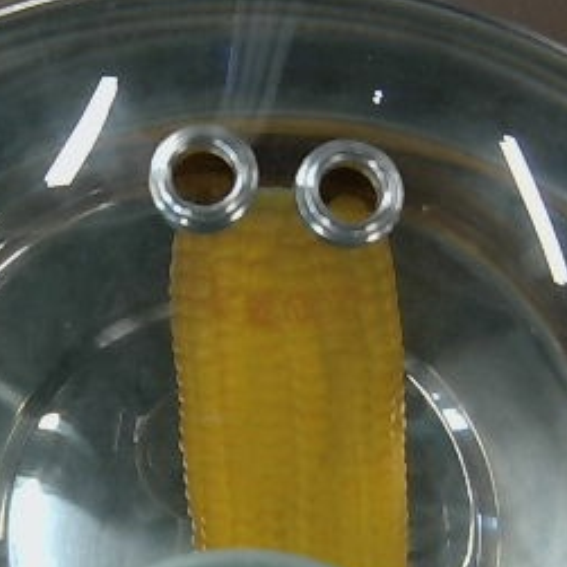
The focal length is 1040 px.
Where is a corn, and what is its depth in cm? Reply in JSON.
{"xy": [283, 317], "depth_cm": 21.5}
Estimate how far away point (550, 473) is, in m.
0.260
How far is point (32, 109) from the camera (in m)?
0.196
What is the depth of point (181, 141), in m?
0.194
